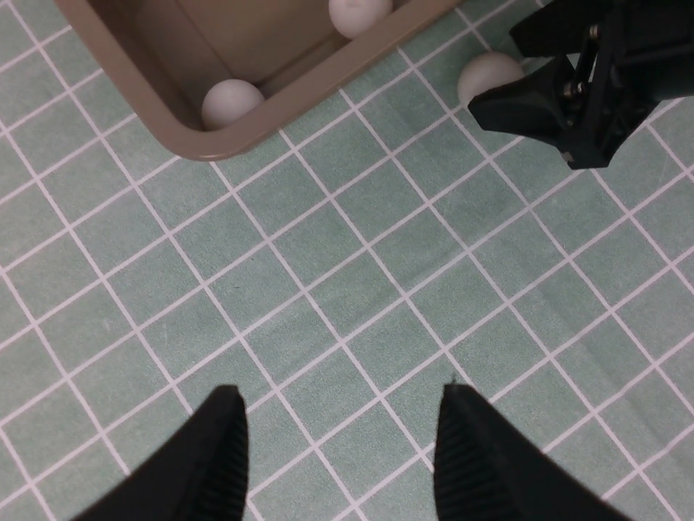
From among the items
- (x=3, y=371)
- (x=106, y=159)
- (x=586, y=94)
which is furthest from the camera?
(x=106, y=159)

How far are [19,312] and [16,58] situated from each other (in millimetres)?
166

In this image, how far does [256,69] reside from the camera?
41.3 centimetres

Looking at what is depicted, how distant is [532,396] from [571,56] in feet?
0.656

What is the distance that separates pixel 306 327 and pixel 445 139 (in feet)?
0.479

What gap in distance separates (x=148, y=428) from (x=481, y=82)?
0.280 meters

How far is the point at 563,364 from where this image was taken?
382mm

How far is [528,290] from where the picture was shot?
39.1cm

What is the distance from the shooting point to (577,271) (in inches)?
15.55

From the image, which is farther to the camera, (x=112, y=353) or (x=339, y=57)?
(x=112, y=353)

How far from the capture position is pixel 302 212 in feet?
1.310

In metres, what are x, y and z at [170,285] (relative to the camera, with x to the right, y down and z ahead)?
(-0.106, 0.015, 0.388)

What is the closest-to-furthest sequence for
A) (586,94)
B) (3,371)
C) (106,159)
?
(586,94), (3,371), (106,159)

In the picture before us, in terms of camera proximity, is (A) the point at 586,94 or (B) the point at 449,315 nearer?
(A) the point at 586,94

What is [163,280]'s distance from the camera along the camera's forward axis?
0.389 metres

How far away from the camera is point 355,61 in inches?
12.68

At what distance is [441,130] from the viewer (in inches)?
16.24

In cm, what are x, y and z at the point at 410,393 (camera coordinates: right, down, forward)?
(3.7, 7.7, 37.6)

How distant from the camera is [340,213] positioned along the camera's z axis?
399 millimetres

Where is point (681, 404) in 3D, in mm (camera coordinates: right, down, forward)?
(191, 82, 379)

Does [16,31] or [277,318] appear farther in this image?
[16,31]

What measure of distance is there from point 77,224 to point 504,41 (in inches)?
11.52
